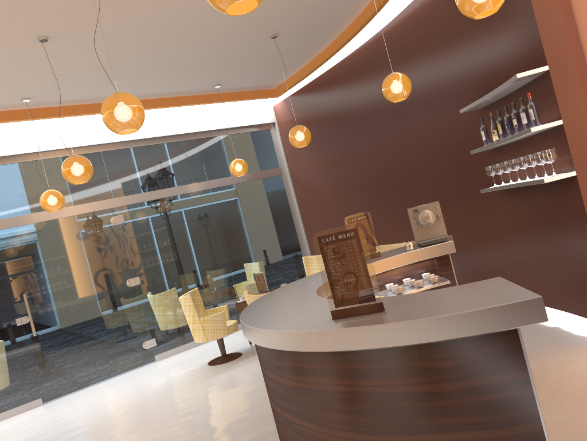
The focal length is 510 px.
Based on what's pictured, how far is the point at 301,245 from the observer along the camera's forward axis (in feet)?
31.9

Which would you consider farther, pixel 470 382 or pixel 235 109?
pixel 235 109

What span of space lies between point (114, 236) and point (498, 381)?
693cm

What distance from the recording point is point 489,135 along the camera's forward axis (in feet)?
17.6

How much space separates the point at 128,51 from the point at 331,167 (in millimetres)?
3890

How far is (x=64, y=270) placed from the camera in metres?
7.44

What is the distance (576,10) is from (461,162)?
193 cm

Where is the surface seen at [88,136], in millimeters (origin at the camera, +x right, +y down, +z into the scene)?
(-3144, -1289, 7800)

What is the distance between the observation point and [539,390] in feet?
11.7

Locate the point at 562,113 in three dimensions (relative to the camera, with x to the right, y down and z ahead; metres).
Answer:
(2.13, -0.85, 4.04)

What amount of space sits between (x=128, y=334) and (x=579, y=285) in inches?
242

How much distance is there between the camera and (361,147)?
25.9ft

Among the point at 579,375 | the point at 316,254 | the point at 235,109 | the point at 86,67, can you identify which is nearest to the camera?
the point at 316,254

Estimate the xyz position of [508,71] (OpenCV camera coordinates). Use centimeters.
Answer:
(201, -139, 475)

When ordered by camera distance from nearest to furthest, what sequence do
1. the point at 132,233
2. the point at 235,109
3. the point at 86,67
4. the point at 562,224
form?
the point at 562,224, the point at 86,67, the point at 132,233, the point at 235,109

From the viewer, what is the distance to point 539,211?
4.84 meters

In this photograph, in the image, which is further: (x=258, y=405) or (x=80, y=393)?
(x=80, y=393)

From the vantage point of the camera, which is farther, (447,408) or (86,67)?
(86,67)

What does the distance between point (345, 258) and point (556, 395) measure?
215 centimetres

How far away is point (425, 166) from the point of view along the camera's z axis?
6724mm

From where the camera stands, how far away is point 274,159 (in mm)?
9675

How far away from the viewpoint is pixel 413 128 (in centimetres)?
677

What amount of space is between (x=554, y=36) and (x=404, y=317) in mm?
3153
